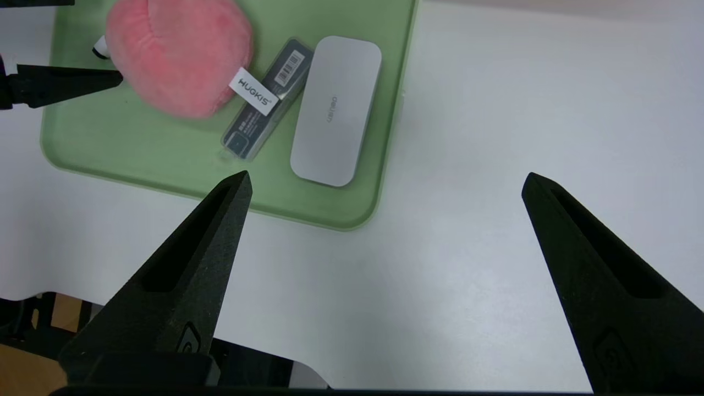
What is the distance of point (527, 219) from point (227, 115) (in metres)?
0.31

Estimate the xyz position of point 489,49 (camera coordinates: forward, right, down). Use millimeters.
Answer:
(323, 123, -137)

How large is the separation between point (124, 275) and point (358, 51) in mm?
345

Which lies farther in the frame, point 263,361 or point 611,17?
point 263,361

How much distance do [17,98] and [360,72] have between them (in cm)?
26.5

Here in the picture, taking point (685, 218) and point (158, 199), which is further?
point (158, 199)

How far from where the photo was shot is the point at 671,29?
0.984ft

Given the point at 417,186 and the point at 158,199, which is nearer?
the point at 417,186

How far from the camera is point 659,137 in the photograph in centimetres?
30.3

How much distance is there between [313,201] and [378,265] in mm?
89

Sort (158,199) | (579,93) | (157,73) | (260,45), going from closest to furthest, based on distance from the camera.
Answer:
(157,73), (579,93), (260,45), (158,199)

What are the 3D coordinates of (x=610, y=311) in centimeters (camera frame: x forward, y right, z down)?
(7.6, 5.5, 2.4)

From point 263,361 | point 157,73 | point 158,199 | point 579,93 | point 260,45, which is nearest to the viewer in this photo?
point 157,73

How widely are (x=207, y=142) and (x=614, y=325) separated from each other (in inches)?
14.57

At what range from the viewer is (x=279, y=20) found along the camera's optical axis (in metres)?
0.35

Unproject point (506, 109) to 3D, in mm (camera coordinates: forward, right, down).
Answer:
(322, 138, -82)

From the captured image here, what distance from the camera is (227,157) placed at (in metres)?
0.36

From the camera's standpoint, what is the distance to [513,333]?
325 millimetres

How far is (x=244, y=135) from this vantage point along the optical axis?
1.136ft

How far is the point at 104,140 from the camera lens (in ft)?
1.27

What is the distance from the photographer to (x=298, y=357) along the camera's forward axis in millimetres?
360

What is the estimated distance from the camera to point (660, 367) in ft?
0.20

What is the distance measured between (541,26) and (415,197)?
189 mm
